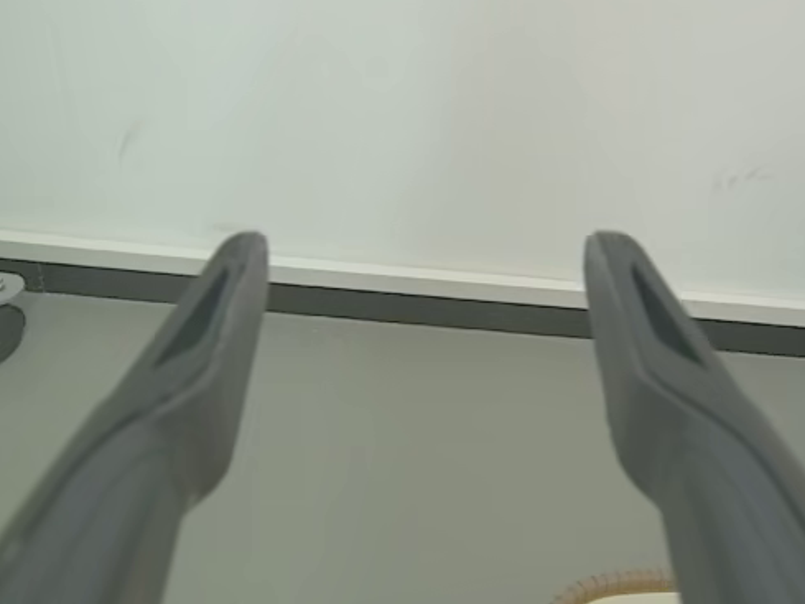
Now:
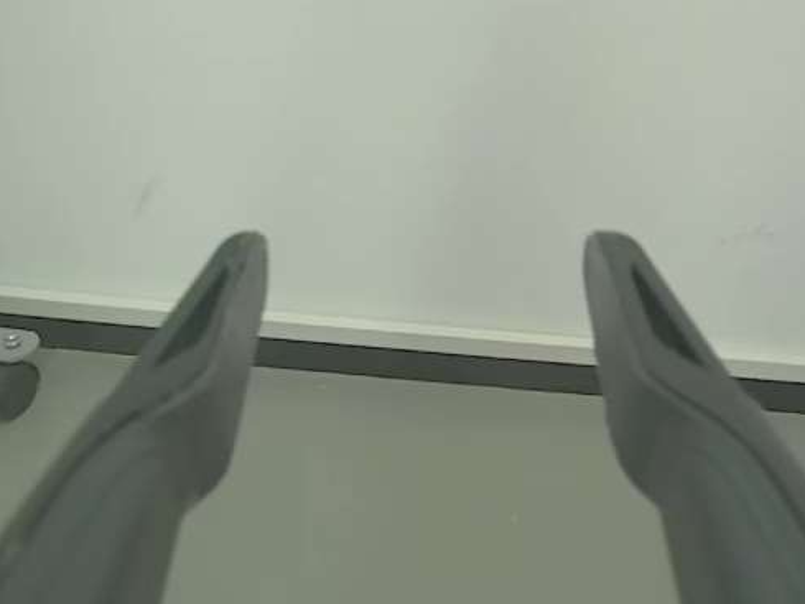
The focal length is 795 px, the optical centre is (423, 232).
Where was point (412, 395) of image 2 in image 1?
[403, 339]
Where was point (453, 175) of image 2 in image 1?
[446, 114]
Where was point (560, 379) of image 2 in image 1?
[551, 322]
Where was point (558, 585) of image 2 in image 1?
[550, 523]
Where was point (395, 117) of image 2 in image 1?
[387, 54]
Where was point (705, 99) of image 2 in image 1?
[704, 37]
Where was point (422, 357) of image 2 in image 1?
[413, 301]
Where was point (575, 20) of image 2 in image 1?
out of view
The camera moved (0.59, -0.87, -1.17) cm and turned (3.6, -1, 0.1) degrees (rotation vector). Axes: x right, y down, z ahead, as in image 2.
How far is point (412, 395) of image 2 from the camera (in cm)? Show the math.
In image 1: (403, 339)
Lens distortion: small
Without the rotation = (403, 339) rotated by (-3.6, 1, -0.1) degrees = (417, 390)
Disparity in x = 417 - 412 = 5 px, too small to triangulate
Depth ~ 83.0 cm
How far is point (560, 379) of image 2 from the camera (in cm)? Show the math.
In image 1: (551, 322)
Lens distortion: small
Without the rotation = (551, 322) rotated by (-3.6, 1, -0.1) degrees = (567, 373)
Disparity in x = 567 - 560 = 7 px, too small to triangulate
Depth ~ 84.2 cm
